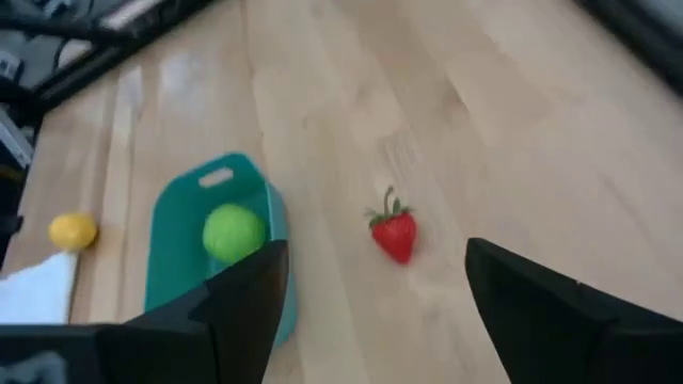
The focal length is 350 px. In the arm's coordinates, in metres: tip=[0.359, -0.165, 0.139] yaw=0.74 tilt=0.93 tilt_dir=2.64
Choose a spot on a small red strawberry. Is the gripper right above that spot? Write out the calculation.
Small red strawberry: at (392, 224)
Spot straight below the gripper: (445, 317)
Error right in the image ≈ -0.025 m
Error up in the image ≈ 0.060 m
Image right, in the arm's axes = (cos(yaw), sin(yaw)) = (cos(0.74), sin(0.74)) = (0.738, 0.674)
Image up, in the arm's axes = (-sin(yaw), cos(yaw)) = (-0.674, 0.738)
Move = error right × image right + error up × image up = -0.025 × (0.738, 0.674) + 0.060 × (-0.674, 0.738) = (-0.059, 0.027) m
New position = tip + move = (0.359, -0.165) + (-0.059, 0.027) = (0.300, -0.138) m
Distance to move = √((-0.059)² + 0.027²) = 0.065 m
Lined up (within 0.02 m)? 0.065 ≥ 0.02, so no
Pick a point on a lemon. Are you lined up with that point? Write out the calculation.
Lemon: at (72, 229)
Spot straight below the gripper: (445, 317)
Error right in the image ≈ -0.380 m
Error up in the image ≈ 0.107 m
Image right, in the arm's axes = (cos(yaw), sin(yaw)) = (cos(0.74), sin(0.74)) = (0.738, 0.674)
Image up, in the arm's axes = (-sin(yaw), cos(yaw)) = (-0.674, 0.738)
Move = error right × image right + error up × image up = -0.380 × (0.738, 0.674) + 0.107 × (-0.674, 0.738) = (-0.353, -0.177) m
New position = tip + move = (0.359, -0.165) + (-0.353, -0.177) = (0.006, -0.342) m
Distance to move = √((-0.353)² + (-0.177)²) = 0.395 m
Lined up (within 0.02 m)? 0.395 ≥ 0.02, so no
